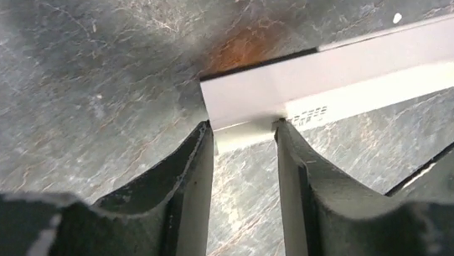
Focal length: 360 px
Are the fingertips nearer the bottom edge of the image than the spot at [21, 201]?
no
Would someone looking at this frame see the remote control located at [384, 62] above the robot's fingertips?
yes
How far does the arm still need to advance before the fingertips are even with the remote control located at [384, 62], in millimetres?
22
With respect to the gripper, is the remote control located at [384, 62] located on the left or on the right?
right
